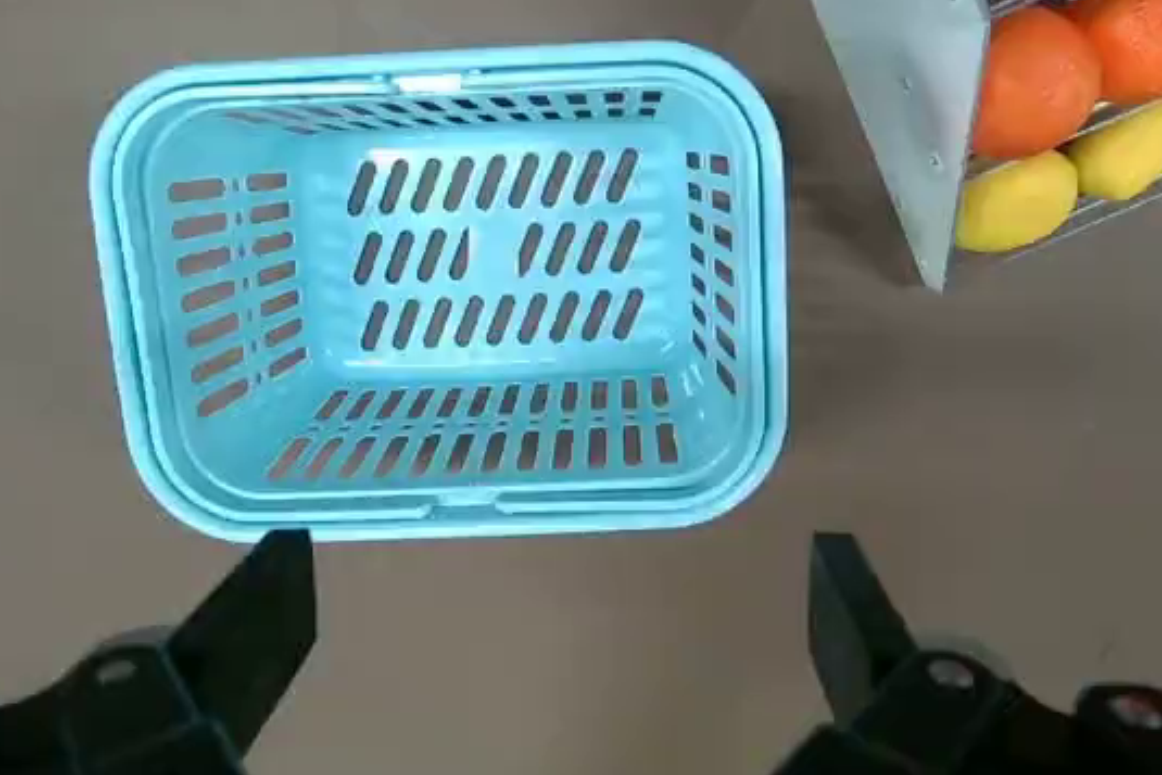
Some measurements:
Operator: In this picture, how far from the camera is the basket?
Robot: The camera sees the basket at a depth of 41.8cm.
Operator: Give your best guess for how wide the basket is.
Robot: For the basket, the width is 32.3cm.
